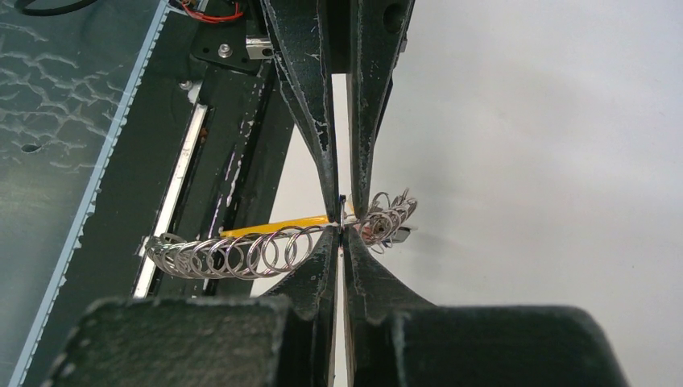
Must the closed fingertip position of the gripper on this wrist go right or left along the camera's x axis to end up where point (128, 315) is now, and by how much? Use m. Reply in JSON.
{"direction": "left", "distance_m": 0.019}

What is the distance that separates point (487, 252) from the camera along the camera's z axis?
1.215 ft

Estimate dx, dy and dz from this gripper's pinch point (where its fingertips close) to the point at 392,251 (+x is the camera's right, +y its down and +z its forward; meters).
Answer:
(0.051, 0.042, 0.205)

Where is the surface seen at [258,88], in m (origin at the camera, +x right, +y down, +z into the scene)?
(-0.091, -0.111, 0.364)

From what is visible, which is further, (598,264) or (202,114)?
(598,264)

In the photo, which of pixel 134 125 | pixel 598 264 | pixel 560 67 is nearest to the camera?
pixel 134 125

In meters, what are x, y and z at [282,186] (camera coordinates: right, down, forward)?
(-0.063, -0.007, 0.350)

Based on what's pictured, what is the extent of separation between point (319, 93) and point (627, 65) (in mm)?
519

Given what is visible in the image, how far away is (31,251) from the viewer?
0.300 m

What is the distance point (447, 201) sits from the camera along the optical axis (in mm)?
375

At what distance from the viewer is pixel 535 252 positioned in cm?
37.9

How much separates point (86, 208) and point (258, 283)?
170mm

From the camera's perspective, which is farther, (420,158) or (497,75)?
(497,75)

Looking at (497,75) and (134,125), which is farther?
(497,75)

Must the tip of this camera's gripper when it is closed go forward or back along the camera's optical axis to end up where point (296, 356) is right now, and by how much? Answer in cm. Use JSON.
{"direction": "back", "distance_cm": 11.1}

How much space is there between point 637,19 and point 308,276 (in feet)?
2.027

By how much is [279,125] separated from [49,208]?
22.3 centimetres

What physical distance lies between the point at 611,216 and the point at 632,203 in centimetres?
3.6

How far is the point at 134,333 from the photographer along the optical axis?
3.2 cm

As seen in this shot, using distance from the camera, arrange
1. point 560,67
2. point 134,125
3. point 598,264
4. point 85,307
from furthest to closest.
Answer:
point 560,67 → point 598,264 → point 134,125 → point 85,307

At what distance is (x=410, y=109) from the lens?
39.1 cm

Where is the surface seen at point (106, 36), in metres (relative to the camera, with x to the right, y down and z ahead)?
(-0.241, -0.159, 0.348)

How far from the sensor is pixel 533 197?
1.288 ft

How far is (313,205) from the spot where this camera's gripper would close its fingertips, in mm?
204

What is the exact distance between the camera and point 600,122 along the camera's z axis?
1.405 feet

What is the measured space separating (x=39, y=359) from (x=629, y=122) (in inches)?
26.42

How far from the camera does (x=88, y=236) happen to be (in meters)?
0.308
